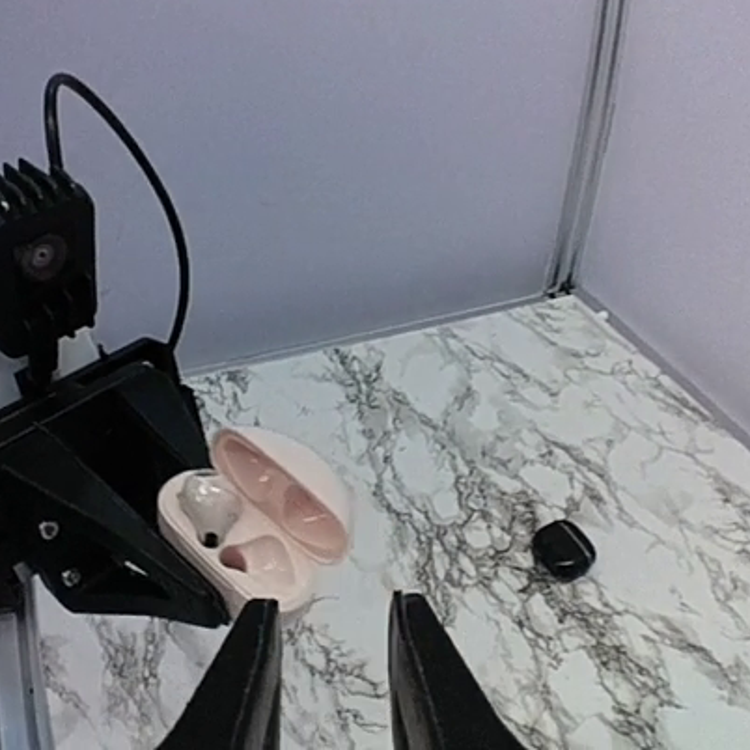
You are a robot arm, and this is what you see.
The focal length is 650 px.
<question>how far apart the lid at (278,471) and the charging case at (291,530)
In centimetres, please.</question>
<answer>1.6cm</answer>
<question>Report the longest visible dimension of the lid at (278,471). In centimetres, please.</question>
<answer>4.2cm</answer>
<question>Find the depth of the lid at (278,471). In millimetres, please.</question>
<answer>158mm</answer>
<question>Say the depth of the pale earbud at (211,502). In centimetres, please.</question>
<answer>15.8cm</answer>
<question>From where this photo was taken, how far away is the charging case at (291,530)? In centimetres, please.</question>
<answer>15.6cm</answer>
